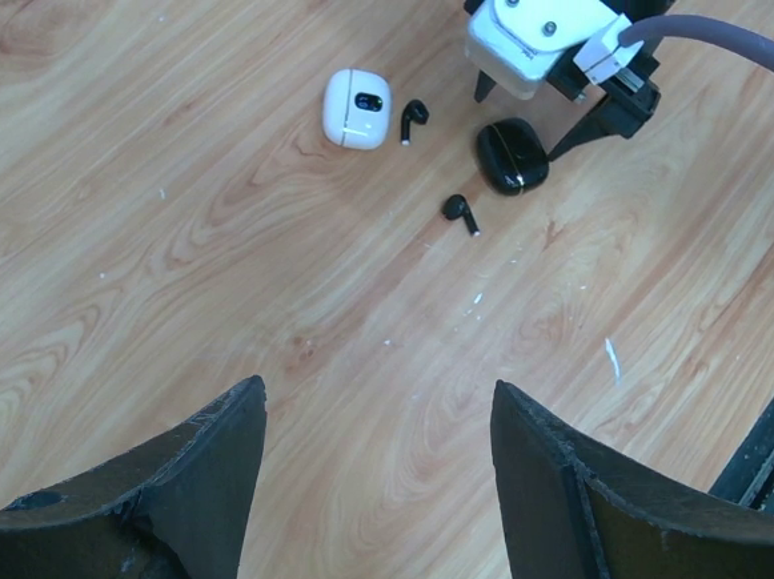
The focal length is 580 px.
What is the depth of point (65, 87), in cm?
37.3
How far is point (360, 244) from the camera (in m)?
0.389
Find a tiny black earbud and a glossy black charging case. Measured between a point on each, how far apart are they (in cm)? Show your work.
Tiny black earbud: pixel (416, 112), depth ≈ 40.0 cm
Glossy black charging case: pixel (510, 152), depth ≈ 39.3 cm
Gap in the image plane ≈ 7.1 cm
Depth gap = 40.0 - 39.3 = 0.7 cm
Distance = √(gap in the image plane² + depth gap²) = √(7.1² + 0.7²) = 7.1 cm
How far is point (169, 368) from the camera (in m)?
0.356
